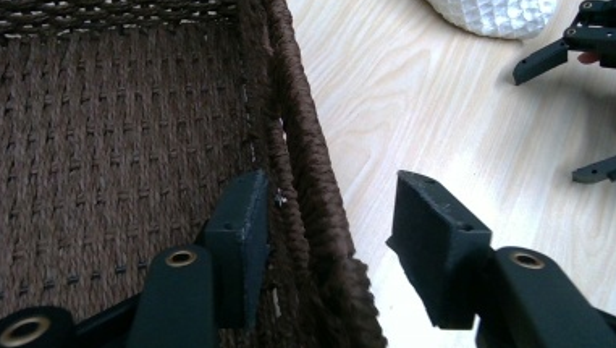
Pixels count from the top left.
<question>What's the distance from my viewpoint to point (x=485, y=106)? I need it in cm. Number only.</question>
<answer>29.2</answer>
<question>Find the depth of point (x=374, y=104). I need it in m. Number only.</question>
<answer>0.280</answer>
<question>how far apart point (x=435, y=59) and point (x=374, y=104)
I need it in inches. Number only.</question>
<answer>3.2</answer>
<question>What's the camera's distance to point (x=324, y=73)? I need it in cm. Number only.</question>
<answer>28.9</answer>
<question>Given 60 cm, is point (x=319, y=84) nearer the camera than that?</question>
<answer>yes</answer>
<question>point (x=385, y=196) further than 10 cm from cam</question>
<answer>yes</answer>
